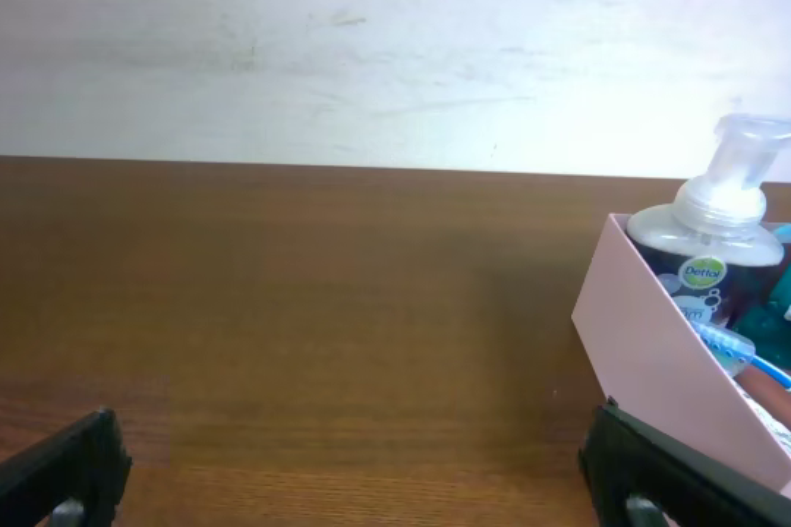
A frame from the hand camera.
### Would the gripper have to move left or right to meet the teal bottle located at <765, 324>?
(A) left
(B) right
B

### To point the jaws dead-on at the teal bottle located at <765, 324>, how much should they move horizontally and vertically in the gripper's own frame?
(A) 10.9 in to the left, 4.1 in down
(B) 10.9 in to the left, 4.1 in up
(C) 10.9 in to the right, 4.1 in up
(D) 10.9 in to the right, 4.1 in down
D

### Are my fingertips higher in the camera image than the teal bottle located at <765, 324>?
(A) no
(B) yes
A

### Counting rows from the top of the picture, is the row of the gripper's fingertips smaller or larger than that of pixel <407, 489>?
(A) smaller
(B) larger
A

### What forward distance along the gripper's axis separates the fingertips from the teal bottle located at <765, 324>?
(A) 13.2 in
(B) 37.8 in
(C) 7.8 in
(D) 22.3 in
C

